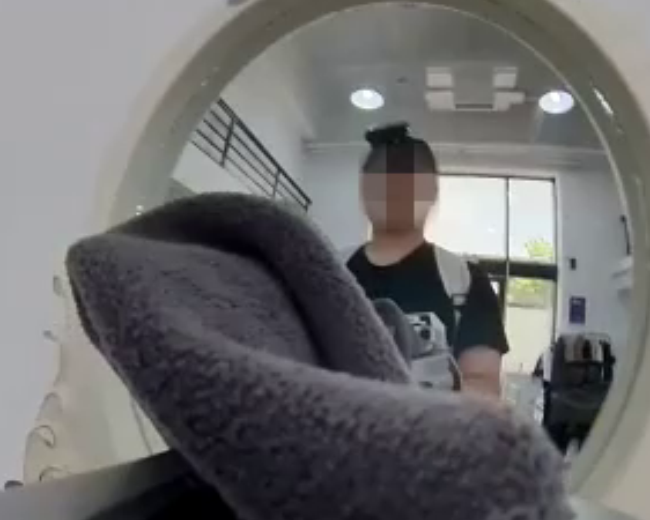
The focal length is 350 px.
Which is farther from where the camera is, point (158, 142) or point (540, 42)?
point (158, 142)

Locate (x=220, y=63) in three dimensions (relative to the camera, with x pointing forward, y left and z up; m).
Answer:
(0.348, 0.111, 0.220)

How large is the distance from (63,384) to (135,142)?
0.267 metres

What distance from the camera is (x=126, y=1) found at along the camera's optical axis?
0.397 meters

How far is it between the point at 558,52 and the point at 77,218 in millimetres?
505

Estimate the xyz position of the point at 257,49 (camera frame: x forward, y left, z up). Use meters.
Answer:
(0.367, 0.073, 0.247)

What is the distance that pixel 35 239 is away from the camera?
0.357 metres

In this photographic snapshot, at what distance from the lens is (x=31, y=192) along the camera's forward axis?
38.1cm

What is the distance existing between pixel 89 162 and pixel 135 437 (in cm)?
30.9

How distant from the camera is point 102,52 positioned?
15.23 inches

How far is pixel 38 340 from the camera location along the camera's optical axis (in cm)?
32.2

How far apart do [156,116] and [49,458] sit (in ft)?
1.284

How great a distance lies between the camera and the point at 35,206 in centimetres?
37.1

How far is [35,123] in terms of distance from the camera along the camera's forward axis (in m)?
0.414

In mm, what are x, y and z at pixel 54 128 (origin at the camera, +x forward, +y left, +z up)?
(391, 377, 191)

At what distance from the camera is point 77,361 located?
0.921ft

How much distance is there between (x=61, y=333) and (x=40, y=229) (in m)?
0.154

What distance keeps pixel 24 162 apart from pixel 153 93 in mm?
281

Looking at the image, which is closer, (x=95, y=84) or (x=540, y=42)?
(x=540, y=42)

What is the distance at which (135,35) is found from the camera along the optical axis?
1.211 feet
